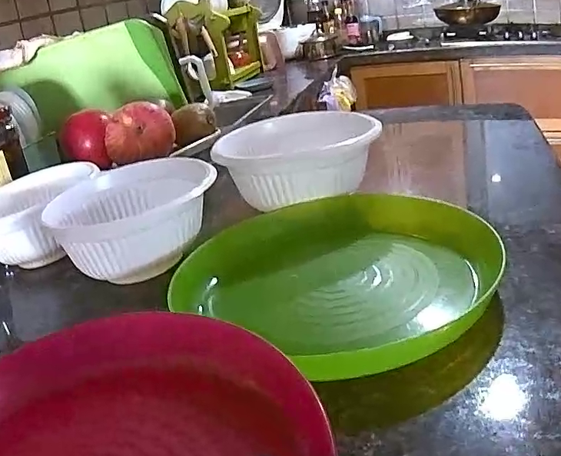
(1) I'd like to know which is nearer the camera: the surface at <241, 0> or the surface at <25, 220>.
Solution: the surface at <25, 220>
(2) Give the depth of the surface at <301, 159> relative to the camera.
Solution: 0.379 m
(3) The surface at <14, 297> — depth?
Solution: 0.408 m
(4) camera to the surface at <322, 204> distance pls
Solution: 0.387 m
